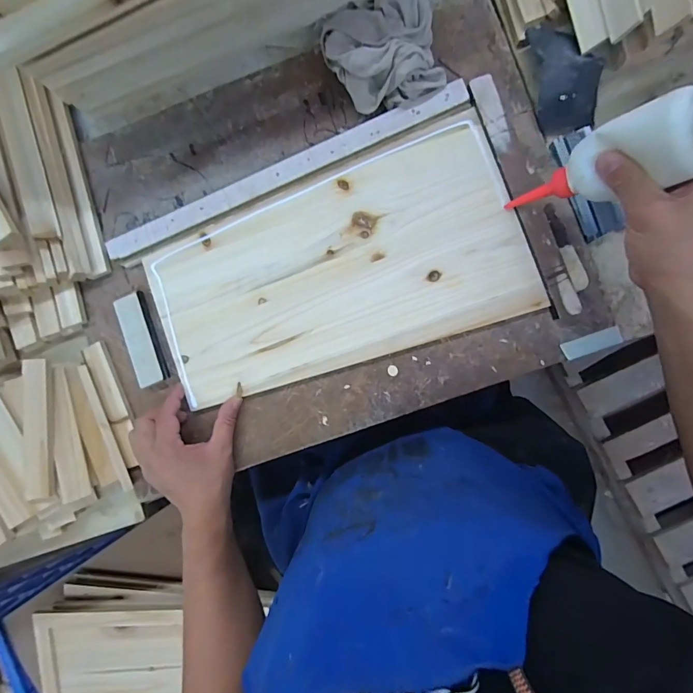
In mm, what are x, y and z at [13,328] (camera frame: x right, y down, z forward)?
(-412, -22, 467)

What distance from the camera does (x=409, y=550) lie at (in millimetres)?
285

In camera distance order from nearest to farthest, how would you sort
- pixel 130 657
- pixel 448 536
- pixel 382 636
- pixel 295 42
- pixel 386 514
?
1. pixel 382 636
2. pixel 448 536
3. pixel 386 514
4. pixel 295 42
5. pixel 130 657

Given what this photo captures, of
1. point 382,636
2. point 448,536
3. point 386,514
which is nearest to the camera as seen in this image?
point 382,636

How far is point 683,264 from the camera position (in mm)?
300

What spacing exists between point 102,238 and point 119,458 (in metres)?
0.269

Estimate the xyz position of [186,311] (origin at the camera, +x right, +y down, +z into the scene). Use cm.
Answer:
(-19.1, -4.2, 45.2)

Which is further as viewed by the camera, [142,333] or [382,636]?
[142,333]

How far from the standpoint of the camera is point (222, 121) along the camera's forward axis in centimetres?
46.3

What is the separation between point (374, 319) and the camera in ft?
1.416

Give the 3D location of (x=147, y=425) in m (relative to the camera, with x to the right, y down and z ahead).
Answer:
(-0.221, 0.088, 0.418)

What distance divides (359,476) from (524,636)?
244 mm

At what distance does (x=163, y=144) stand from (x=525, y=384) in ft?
3.538

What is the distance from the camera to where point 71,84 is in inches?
16.83

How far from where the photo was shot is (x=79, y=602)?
2.449ft

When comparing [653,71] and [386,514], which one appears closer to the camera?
[386,514]

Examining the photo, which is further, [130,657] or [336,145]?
[130,657]

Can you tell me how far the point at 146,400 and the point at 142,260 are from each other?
6.78 inches

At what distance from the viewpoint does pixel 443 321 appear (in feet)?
1.382

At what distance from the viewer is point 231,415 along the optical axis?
0.438m

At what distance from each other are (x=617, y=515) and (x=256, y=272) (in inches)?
47.45

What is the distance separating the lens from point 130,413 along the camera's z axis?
0.459m

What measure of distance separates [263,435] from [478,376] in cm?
26.0
